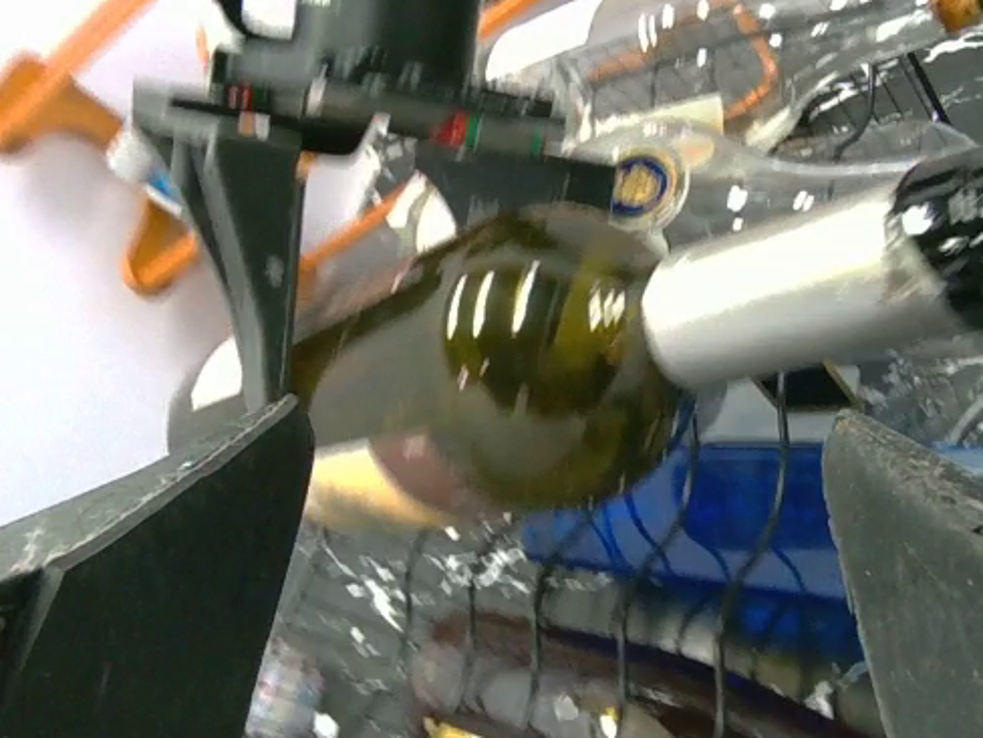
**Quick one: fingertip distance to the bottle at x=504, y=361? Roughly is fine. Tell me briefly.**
The straight-line distance between the gripper tips and the bottle at x=504, y=361 is 4 centimeters.

